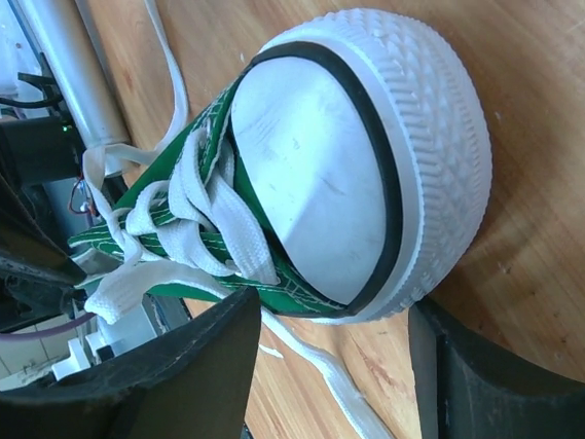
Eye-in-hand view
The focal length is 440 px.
Compute the lateral displacement of the shoe from the center of the fingertips.
Left by 0.003 meters
Estimate the camera's range to the shoe.
Approx. 0.106 meters
